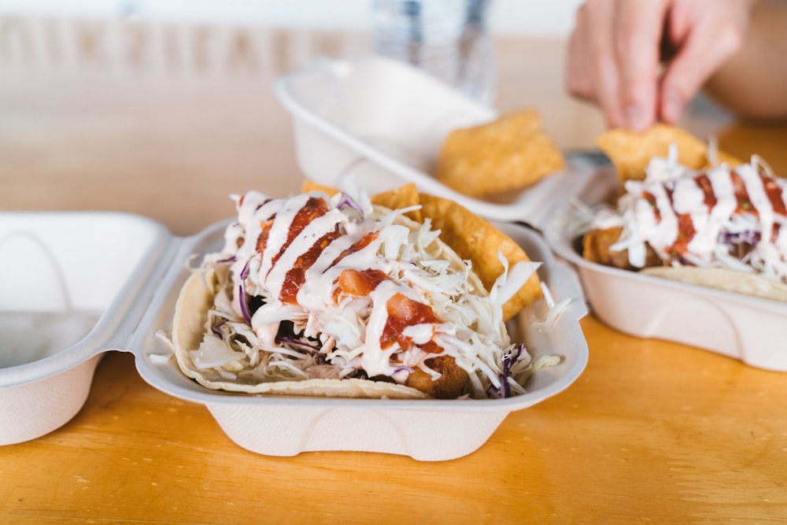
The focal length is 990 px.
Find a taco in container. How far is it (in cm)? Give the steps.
Position in the image: (349, 307)
Edges: (182, 291), (531, 301)
Size in pixels = sqrt((531 - 182)^2 + (301 - 291)^2) = 349 px
Physical size ≈ 11.7 cm
Distance = focal length * physical size / size in pixels = 990 * 11.7 / 349 = 33.2 cm
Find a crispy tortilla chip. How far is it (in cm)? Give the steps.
Position in the image: (655, 145)
Edges: (596, 143), (740, 162)
Size in pixels = sqrt((740 - 596)^2 + (162 - 143)^2) = 145 px
Physical size ≈ 6.4 cm
Distance = focal length * physical size / size in pixels = 990 * 6.4 / 145 = 43.7 cm
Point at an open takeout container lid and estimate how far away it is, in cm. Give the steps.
Position in the image: (393, 131)
Edges: (277, 86), (560, 197)
Size in pixels = sqrt((560 - 277)^2 + (197 - 86)^2) = 304 px
Physical size ≈ 15.6 cm
Distance = focal length * physical size / size in pixels = 990 * 15.6 / 304 = 50.8 cm
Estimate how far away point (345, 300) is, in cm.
31.8
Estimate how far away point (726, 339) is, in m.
0.367
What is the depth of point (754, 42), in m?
0.567
